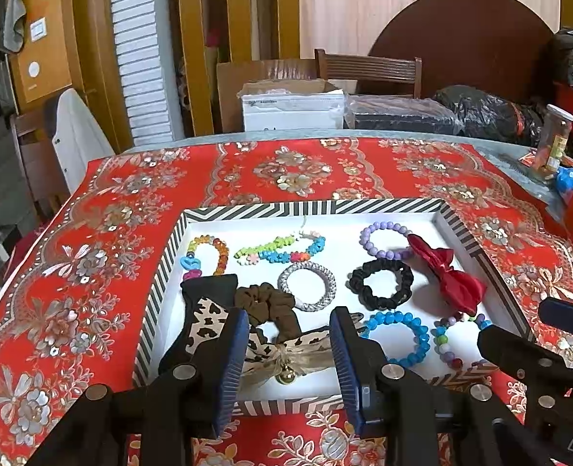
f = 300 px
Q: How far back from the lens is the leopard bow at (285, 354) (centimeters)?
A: 22 centimeters
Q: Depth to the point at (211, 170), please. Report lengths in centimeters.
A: 51 centimeters
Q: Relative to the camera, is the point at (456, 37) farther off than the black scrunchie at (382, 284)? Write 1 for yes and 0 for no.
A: 1
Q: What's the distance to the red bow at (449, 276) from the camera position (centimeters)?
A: 25 centimeters
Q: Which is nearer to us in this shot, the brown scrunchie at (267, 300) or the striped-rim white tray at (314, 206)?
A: The brown scrunchie
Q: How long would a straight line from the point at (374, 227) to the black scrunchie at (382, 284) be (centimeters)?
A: 9 centimeters
